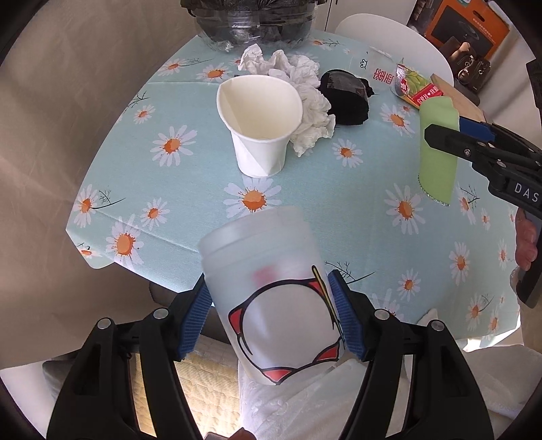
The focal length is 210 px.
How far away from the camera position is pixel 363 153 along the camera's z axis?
23.6 centimetres

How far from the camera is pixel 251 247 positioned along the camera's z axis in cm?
8.1

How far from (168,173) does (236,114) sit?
11.0 cm

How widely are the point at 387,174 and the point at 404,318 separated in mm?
177

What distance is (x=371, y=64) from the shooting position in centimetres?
21.7

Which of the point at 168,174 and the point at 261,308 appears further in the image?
the point at 168,174

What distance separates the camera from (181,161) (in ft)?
0.74

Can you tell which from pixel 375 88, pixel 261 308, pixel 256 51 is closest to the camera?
pixel 261 308

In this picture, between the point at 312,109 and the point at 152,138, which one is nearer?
the point at 312,109

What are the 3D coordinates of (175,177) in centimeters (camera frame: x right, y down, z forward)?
(-10.9, -4.9, 22.1)

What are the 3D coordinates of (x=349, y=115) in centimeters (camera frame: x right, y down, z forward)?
(9.6, -12.8, 22.0)

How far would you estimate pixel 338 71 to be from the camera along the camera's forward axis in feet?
0.70

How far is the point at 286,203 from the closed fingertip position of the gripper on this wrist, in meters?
0.10

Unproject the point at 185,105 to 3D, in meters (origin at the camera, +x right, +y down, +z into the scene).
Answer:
(-0.123, -0.167, 0.252)

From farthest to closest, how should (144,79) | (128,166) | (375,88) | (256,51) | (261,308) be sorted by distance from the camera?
(144,79) > (375,88) > (128,166) > (256,51) > (261,308)

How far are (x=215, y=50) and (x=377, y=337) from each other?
463 mm

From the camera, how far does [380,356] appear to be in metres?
0.05

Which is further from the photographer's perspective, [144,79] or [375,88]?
[144,79]

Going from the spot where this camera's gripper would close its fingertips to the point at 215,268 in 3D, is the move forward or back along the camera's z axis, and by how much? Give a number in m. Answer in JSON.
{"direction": "back", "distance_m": 0.048}

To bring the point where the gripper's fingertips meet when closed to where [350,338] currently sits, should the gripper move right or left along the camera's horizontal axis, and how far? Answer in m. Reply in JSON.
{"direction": "right", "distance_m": 0.034}

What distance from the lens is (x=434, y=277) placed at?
0.644 feet

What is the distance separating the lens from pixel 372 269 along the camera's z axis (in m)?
0.20

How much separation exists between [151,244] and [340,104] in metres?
0.27

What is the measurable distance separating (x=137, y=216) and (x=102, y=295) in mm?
466

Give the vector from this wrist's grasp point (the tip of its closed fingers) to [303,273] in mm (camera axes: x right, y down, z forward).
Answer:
(13, -14, -52)

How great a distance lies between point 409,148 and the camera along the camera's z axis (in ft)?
0.80

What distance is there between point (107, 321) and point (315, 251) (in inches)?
3.83
